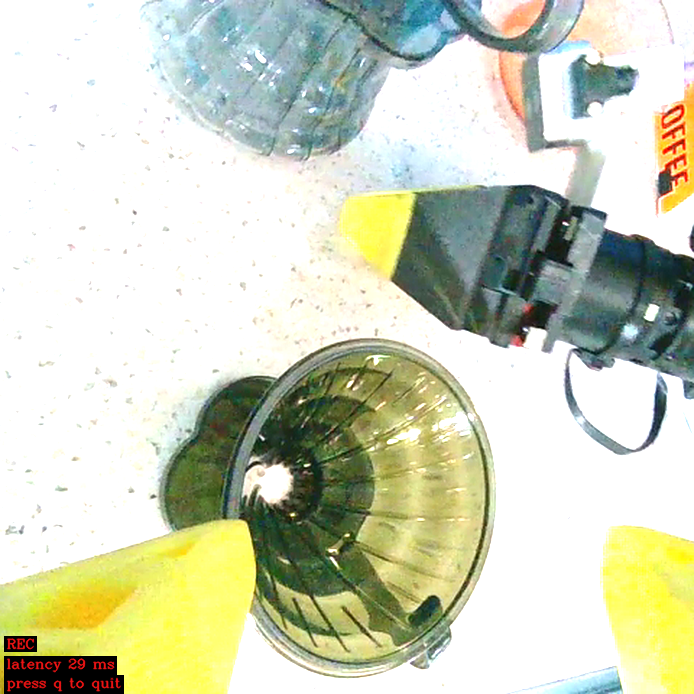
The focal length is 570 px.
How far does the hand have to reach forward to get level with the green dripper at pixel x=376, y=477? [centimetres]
11.6 cm forward.
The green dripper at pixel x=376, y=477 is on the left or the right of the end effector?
For the green dripper at pixel x=376, y=477, it's left.
